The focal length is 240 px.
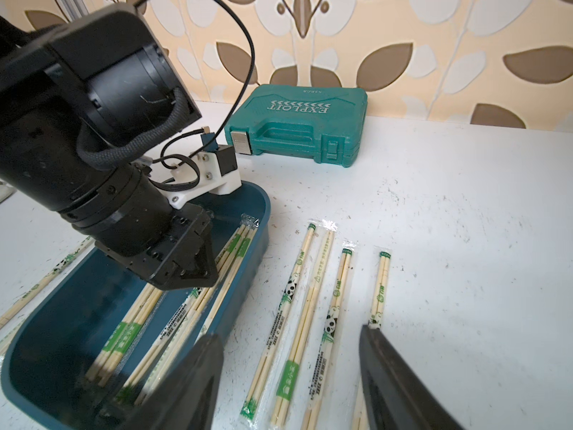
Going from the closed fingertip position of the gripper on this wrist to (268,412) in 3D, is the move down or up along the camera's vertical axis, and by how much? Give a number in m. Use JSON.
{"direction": "down", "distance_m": 0.109}

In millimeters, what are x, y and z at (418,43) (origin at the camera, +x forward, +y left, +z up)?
(440, -244, 295)

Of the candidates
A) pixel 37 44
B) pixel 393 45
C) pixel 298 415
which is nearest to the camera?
pixel 37 44

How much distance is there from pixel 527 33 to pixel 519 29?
0.014 meters

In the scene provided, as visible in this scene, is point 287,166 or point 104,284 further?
point 287,166

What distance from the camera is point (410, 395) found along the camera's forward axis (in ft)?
0.221

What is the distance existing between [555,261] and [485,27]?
14.25 inches

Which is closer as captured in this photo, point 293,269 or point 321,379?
point 321,379

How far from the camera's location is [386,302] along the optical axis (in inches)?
10.29

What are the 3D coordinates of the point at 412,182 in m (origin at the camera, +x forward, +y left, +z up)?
(0.377, -0.198, 0.047)

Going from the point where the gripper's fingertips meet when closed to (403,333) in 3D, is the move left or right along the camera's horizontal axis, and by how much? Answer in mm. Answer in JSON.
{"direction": "right", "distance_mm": 115}

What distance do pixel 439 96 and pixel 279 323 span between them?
507mm

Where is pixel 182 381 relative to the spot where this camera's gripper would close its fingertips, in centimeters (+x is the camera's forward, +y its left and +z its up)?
(-2.4, 3.1, 0.3)

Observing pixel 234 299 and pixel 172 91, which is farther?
pixel 234 299

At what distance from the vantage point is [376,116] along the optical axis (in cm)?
51.9

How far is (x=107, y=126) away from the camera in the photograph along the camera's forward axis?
0.462ft

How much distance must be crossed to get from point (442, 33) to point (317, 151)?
296 millimetres

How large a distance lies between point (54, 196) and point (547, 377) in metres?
0.400

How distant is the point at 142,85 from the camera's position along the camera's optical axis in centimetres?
14.2

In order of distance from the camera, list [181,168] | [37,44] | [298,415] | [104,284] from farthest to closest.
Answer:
[104,284]
[181,168]
[298,415]
[37,44]

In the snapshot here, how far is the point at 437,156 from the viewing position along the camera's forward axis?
0.415 m

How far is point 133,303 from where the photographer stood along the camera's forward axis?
0.921 ft

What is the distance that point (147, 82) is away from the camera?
5.63 inches

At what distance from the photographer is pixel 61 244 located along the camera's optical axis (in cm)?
35.4

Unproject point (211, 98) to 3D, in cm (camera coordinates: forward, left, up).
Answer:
(66.9, 20.9, 30.7)

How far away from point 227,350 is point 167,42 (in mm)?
696

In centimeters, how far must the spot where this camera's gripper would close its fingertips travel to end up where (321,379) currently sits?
15.5
